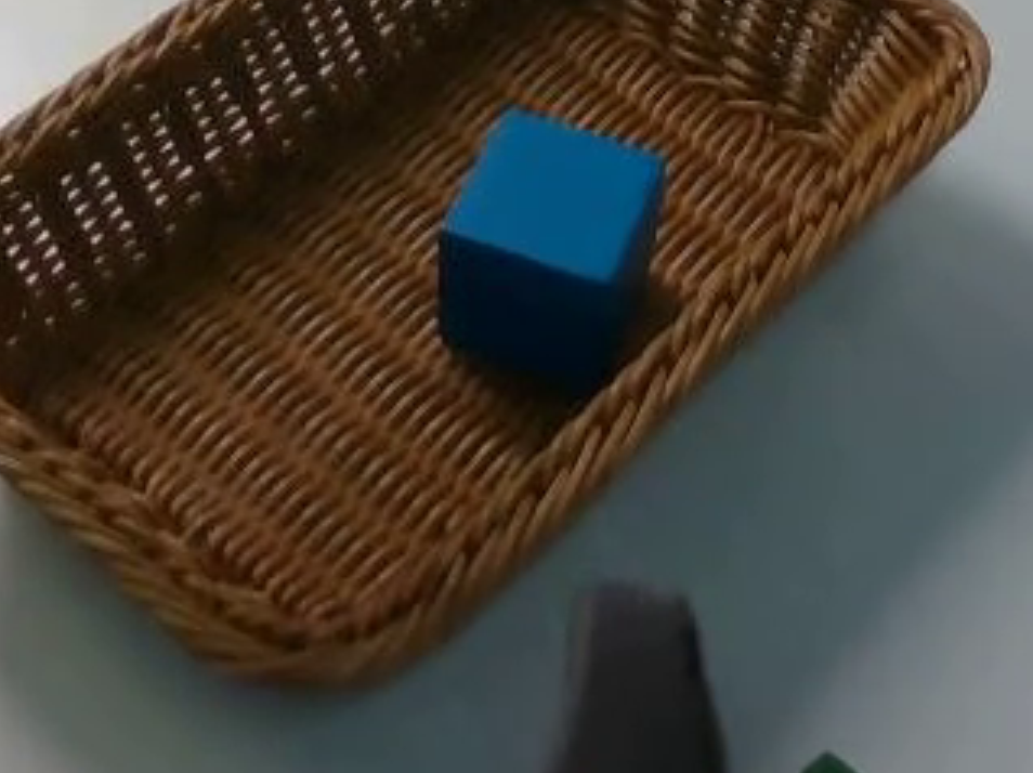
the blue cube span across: 6 cm
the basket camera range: 59 cm
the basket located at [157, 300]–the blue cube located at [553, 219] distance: 13 cm
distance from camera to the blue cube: 54 cm
